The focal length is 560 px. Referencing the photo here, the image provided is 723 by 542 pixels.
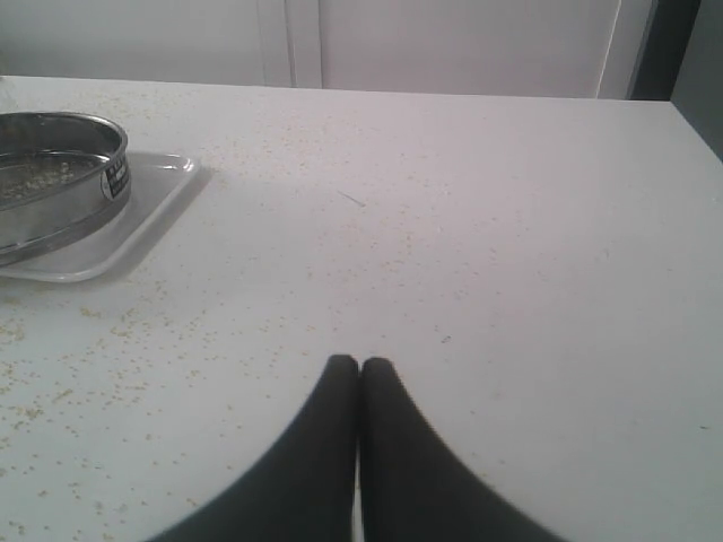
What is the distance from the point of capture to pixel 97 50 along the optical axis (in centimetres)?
104.1

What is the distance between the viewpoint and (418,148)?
0.582m

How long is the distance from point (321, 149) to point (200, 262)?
21.1 cm

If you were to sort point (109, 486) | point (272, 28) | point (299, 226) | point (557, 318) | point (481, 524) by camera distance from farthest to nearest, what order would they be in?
point (272, 28)
point (299, 226)
point (557, 318)
point (109, 486)
point (481, 524)

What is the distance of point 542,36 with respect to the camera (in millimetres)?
892

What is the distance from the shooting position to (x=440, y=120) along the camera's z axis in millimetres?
640

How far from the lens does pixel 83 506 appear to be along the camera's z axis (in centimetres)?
27.2

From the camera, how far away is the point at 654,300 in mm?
385

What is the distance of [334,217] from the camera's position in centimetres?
47.9

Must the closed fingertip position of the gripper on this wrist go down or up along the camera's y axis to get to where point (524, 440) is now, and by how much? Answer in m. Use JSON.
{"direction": "down", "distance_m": 0.072}

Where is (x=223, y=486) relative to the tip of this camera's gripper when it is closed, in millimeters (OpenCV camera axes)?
(-67, 88, 159)

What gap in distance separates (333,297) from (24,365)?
19.8 cm

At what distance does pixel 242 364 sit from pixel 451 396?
0.128 m

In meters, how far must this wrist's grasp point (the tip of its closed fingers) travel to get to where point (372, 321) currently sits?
0.253

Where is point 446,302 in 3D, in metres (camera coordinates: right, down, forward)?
(0.060, 0.039, 0.386)

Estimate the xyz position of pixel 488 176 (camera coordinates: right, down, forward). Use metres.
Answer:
(0.122, -0.066, 0.530)

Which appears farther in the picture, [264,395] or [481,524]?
[264,395]

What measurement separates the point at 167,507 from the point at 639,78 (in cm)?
96.6

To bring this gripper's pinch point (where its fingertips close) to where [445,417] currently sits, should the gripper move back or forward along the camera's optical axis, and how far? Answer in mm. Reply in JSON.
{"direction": "forward", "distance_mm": 190}

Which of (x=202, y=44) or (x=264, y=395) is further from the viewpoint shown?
(x=202, y=44)

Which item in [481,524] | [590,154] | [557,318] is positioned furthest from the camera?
[590,154]

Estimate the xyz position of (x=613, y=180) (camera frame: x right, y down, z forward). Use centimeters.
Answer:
(23.5, -6.1, 52.0)

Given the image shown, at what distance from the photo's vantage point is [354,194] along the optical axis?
19.99 inches

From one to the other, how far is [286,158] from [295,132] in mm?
63

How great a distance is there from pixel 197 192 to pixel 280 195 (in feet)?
0.258

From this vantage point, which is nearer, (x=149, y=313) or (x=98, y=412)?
(x=98, y=412)

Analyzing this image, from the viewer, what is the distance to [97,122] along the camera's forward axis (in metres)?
0.514
